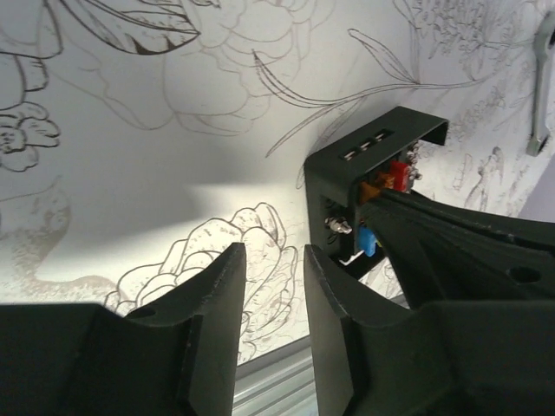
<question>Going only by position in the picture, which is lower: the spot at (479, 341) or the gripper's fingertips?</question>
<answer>The spot at (479, 341).</answer>
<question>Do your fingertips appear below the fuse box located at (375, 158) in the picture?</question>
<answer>Yes.</answer>
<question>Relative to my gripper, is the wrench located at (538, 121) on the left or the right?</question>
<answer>Right.</answer>
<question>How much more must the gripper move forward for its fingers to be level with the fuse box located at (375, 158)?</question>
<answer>0.050 m.</answer>
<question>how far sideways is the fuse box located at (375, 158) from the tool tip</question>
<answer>0.056 m to the right.</answer>
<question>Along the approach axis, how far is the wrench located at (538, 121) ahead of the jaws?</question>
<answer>0.262 m.</answer>
